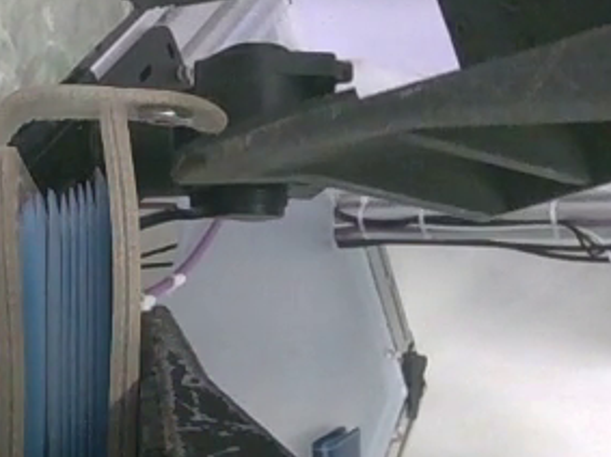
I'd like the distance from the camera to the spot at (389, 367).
99.3cm

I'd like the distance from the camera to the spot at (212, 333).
66.4cm

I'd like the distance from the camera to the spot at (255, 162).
16.4cm

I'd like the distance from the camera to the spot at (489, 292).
110.3cm

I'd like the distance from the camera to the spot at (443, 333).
114.5cm

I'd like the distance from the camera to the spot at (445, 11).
21.2cm

